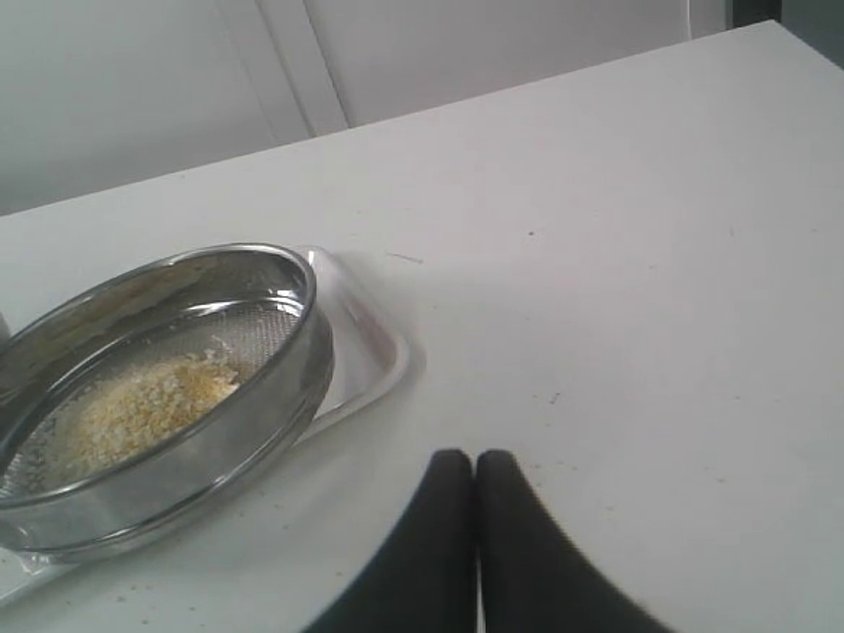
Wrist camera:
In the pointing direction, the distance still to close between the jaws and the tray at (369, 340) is 287 millimetres.
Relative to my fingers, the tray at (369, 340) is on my left.
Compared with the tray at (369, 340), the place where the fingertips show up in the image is lower.
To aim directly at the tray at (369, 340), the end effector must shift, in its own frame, down.
